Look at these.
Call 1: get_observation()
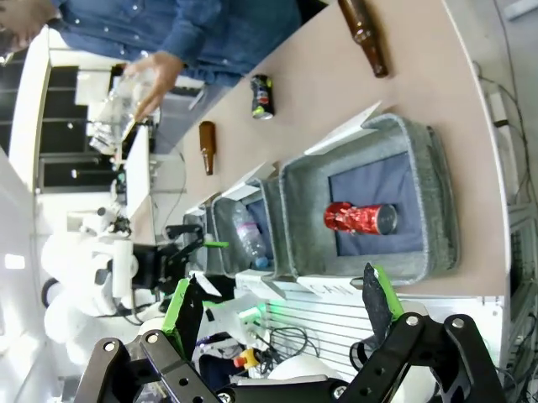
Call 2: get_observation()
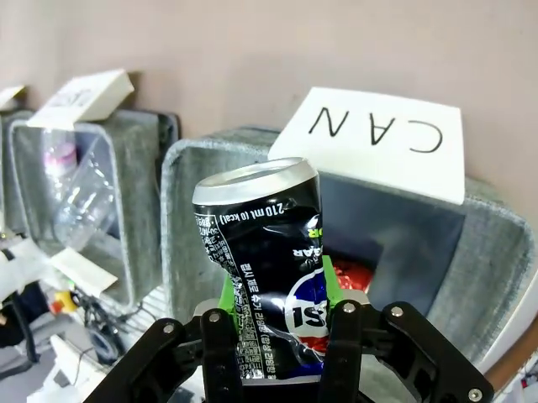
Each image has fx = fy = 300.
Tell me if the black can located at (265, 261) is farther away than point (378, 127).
no
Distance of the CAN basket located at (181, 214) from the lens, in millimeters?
268
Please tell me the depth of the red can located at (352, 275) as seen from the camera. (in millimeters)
273
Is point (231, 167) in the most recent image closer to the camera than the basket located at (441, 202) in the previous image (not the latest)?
yes
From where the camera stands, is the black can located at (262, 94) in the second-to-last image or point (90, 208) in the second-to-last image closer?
black can located at (262, 94) in the second-to-last image
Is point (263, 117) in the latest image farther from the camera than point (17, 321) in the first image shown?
no
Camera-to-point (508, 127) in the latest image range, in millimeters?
208
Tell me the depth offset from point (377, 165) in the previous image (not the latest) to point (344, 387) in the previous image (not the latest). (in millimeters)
-428
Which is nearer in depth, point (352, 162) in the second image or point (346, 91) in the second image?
point (352, 162) in the second image
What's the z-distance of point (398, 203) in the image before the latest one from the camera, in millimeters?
474
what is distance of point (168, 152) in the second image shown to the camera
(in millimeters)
224
